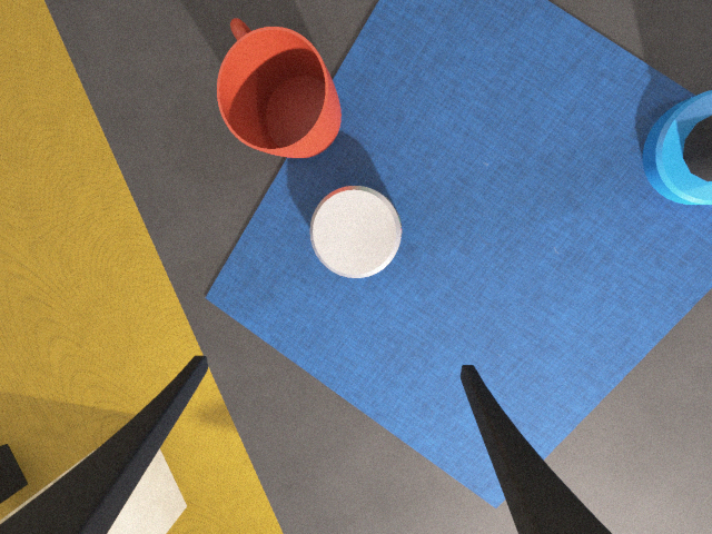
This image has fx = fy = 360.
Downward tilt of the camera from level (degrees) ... 77
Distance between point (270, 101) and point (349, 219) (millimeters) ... 145
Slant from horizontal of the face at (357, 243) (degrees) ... 0
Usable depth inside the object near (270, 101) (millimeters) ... 76
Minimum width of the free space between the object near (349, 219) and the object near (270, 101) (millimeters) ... 39
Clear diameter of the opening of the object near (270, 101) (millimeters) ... 86
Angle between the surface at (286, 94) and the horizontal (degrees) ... 0
